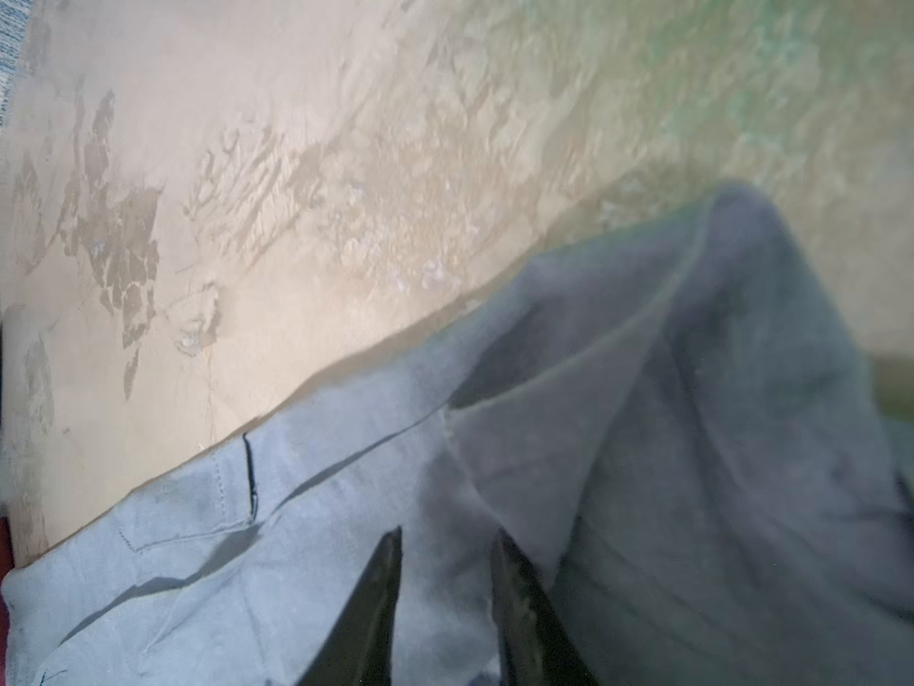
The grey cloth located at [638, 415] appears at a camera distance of 3.2 inches.
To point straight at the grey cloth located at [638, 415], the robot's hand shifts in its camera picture up.
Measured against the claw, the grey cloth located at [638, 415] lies right.
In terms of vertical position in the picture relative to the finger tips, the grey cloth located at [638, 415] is further up.
